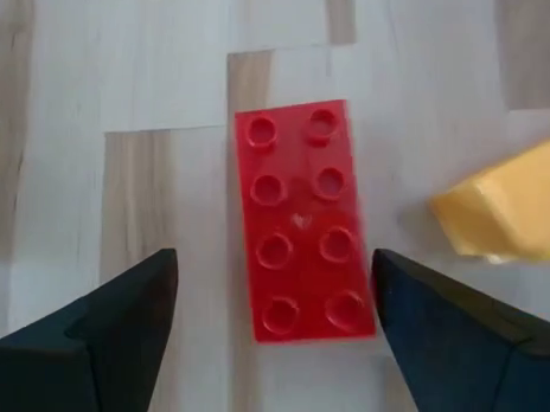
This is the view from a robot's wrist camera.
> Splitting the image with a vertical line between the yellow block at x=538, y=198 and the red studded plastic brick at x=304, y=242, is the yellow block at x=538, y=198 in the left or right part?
right
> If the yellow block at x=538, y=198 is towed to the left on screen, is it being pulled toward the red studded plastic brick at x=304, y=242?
yes
